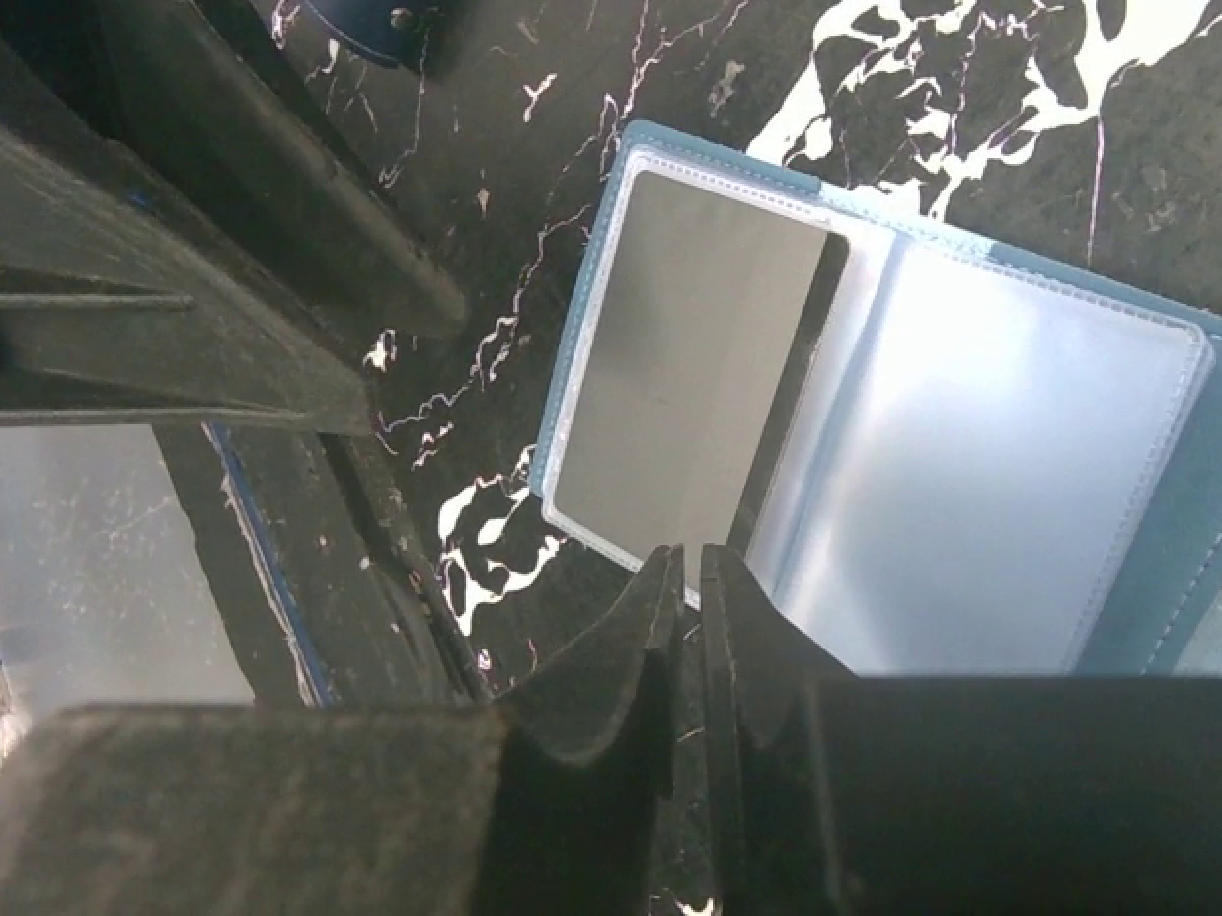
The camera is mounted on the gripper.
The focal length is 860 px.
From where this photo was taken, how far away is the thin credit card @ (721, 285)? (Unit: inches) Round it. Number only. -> 7
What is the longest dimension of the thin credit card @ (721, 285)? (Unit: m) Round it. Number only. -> 0.09
